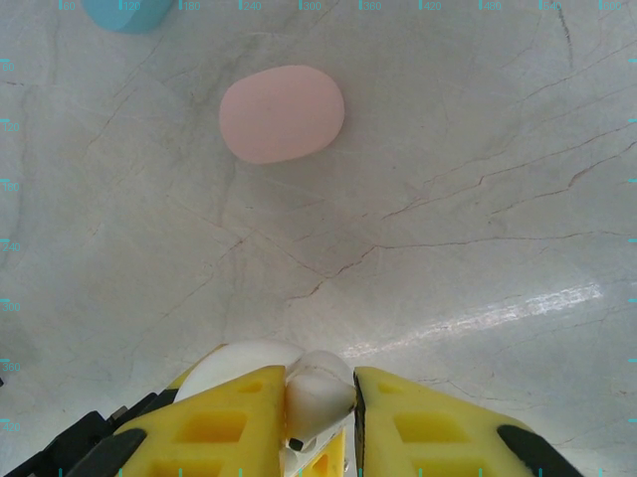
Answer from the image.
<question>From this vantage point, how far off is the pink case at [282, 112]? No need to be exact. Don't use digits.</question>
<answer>seven inches</answer>
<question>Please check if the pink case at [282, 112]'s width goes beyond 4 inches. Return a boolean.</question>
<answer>false</answer>
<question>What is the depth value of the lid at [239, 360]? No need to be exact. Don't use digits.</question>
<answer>four inches</answer>
